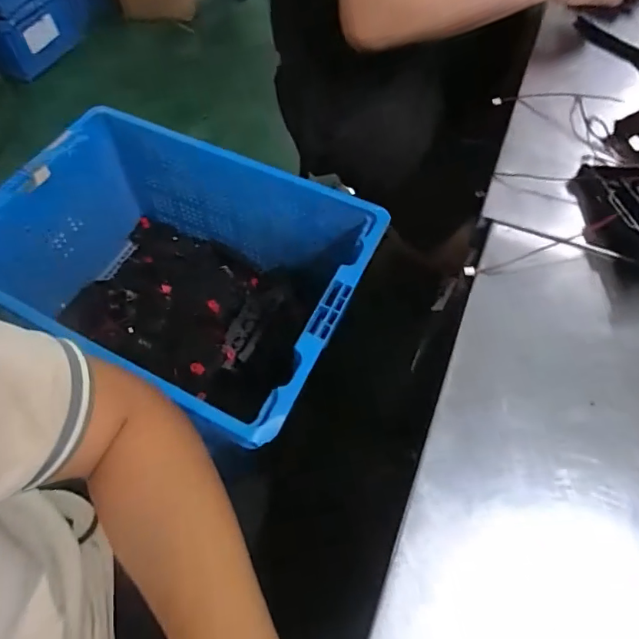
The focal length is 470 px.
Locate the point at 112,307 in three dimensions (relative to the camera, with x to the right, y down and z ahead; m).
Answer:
(-0.407, -0.027, 0.900)

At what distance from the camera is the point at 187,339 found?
2.664ft

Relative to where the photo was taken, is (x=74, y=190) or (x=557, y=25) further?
(x=74, y=190)

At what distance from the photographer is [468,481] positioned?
1.217 feet

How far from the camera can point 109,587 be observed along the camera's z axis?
465mm

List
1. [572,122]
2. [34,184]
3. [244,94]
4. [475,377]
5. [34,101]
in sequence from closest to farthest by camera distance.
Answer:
[475,377] < [572,122] < [34,184] < [244,94] < [34,101]

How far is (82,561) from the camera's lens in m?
0.431

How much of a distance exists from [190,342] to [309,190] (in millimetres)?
329

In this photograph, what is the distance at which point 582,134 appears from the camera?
1.792ft

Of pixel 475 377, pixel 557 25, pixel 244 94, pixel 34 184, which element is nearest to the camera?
pixel 475 377

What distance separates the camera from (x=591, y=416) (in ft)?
1.328

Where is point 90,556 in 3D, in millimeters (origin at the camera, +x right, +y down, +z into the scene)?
(-214, 217, 447)

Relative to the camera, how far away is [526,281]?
0.458m

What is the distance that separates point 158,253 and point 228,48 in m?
1.433

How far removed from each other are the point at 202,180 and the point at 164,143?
9.1 cm

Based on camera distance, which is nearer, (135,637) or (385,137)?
(135,637)

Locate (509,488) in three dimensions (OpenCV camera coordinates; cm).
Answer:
(13.7, 12.0, 37.0)

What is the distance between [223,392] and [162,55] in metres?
1.804

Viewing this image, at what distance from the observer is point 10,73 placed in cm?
180.0

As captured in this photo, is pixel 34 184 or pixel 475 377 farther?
pixel 34 184

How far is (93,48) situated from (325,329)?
6.575 ft

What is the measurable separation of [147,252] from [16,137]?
4.287ft

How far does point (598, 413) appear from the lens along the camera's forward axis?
0.407 meters
